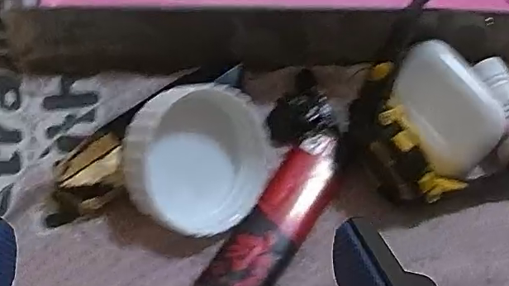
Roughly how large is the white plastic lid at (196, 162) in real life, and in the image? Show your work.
Real size ≈ 5.1 cm
Edge pixels: (196, 85), (196, 236)
Apparent size = 236 - 85 = 151 px
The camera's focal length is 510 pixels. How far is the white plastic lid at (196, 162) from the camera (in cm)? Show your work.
Distance = focal length × real size / apparent size = 510 × 5.1 / 151 = 17.2 cm
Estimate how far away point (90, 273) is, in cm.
16.0
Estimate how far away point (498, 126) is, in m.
0.185
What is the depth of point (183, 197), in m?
0.171
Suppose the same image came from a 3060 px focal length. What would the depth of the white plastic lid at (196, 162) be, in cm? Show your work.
Distance = focal length × real size / apparent size = 3060 × 5.1 / 151 = 103.4 cm
